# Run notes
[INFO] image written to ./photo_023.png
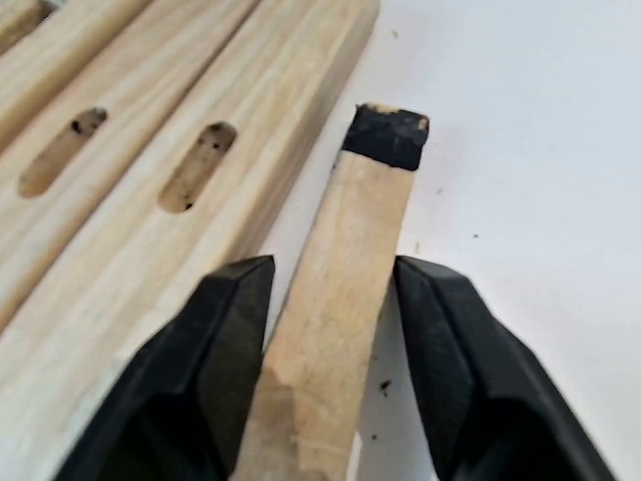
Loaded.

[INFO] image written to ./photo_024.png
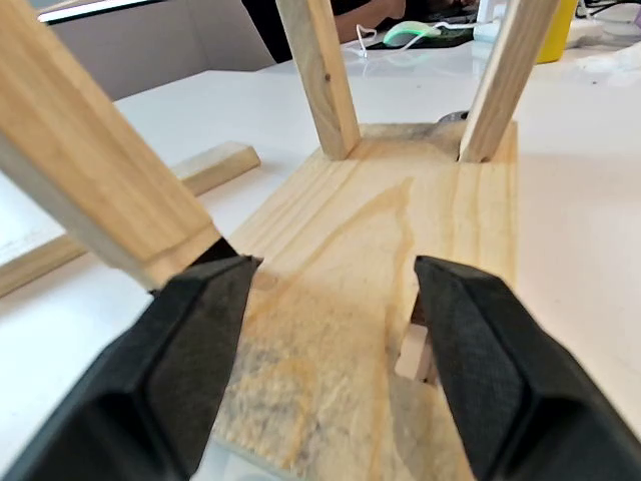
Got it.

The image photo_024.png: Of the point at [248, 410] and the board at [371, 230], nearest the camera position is the point at [248, 410].
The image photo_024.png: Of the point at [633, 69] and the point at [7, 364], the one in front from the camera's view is the point at [7, 364].
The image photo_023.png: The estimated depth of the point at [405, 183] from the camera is four inches.
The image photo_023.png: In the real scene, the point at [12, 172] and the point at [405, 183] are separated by five inches, point to point.
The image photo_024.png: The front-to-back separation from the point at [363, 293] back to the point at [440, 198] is two inches.
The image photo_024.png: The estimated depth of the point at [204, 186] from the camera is ten inches.
